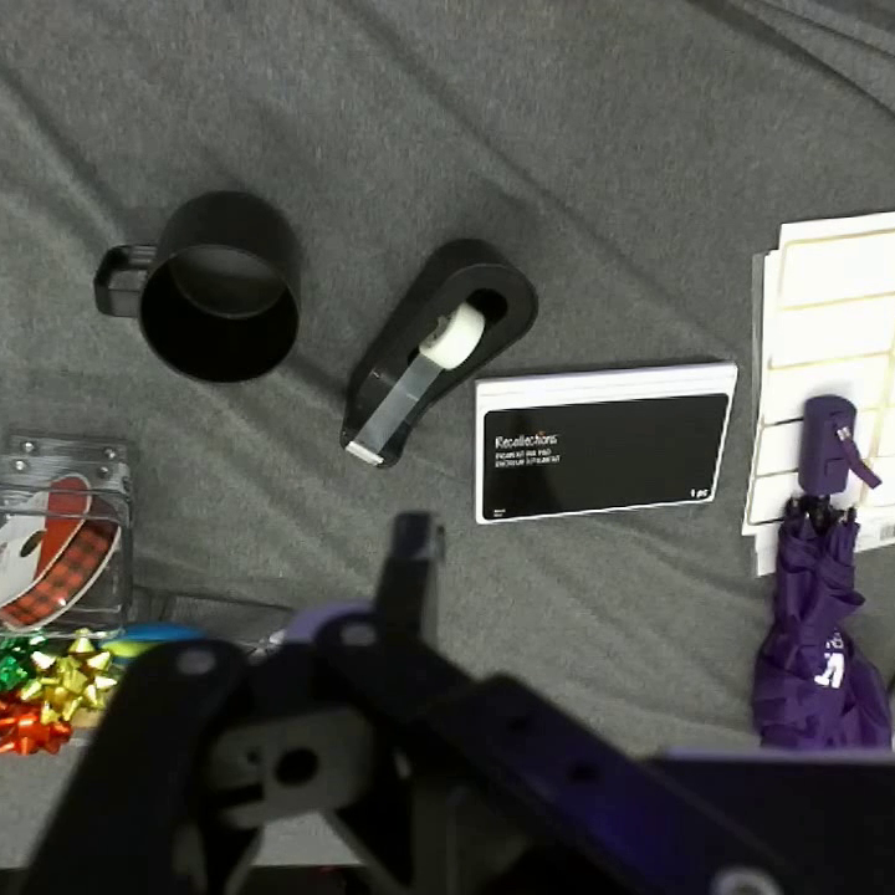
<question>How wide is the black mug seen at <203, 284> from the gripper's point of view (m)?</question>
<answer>~0.103 m</answer>
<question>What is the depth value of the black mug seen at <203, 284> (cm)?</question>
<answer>~56.2 cm</answer>
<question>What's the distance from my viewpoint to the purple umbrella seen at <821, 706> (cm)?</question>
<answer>~86.1 cm</answer>
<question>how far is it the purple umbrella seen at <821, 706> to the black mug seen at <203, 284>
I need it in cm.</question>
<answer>~66.0 cm</answer>
